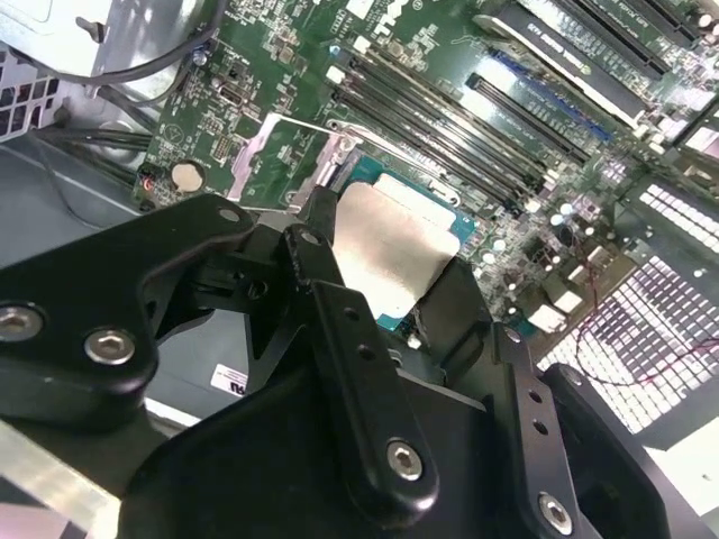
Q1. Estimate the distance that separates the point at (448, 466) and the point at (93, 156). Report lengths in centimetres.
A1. 32.6 centimetres

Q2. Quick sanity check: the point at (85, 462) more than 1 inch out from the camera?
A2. yes

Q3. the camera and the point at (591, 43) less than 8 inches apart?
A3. no

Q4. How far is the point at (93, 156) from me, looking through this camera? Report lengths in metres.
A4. 0.307 metres

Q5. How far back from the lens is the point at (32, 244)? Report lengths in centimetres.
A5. 23.4 centimetres

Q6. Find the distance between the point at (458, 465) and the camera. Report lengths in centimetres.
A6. 7.5 centimetres

